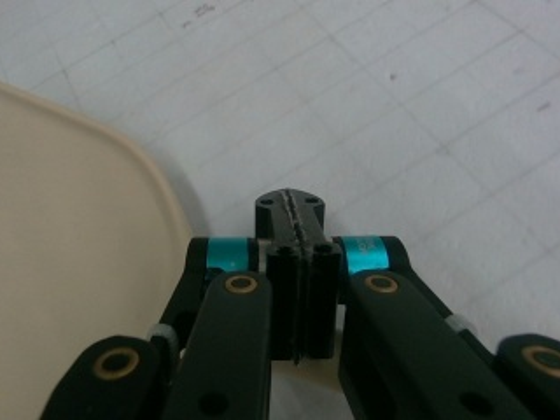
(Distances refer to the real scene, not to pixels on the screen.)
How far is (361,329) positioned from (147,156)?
86 mm

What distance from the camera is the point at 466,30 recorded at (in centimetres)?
13.3

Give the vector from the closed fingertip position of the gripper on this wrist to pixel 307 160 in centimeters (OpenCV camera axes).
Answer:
(1.0, -2.2, 0.9)

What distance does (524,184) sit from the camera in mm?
110

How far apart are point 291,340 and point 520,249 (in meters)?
0.067

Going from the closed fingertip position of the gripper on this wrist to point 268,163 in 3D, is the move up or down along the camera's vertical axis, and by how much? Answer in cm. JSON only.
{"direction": "up", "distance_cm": 2.1}

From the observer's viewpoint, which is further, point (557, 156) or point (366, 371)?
point (557, 156)

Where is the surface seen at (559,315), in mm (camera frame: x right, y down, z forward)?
(66, 25, 97)

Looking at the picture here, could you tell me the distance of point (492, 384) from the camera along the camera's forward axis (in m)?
0.050

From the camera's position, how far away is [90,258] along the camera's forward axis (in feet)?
0.337

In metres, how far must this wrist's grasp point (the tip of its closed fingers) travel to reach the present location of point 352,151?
0.035

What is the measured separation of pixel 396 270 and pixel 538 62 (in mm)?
93

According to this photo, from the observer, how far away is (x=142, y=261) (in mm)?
99

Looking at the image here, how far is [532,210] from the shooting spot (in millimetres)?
107

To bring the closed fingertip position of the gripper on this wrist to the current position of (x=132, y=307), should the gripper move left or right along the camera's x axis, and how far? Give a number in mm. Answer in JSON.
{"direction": "left", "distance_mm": 37}

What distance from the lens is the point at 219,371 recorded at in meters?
0.050

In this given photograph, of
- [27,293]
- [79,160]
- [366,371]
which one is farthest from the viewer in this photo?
[79,160]

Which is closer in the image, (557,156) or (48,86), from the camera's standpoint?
(557,156)

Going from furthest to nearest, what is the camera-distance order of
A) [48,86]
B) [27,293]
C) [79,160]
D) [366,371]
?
1. [48,86]
2. [79,160]
3. [27,293]
4. [366,371]

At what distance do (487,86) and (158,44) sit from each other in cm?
12.0

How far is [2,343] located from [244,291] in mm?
75

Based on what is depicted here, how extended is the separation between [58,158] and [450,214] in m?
0.126

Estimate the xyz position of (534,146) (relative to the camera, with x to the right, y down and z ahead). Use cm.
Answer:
(7.2, -1.8, 11.4)

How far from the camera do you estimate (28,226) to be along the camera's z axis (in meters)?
0.113

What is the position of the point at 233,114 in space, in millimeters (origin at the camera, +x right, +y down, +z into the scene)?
(-16, -33, 132)

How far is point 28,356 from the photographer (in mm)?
93

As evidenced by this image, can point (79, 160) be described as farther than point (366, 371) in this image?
Yes
